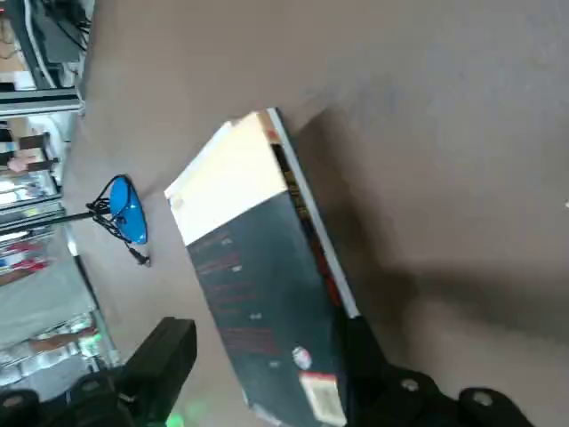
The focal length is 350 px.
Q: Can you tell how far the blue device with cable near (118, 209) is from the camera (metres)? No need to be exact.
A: About 0.65 meters.
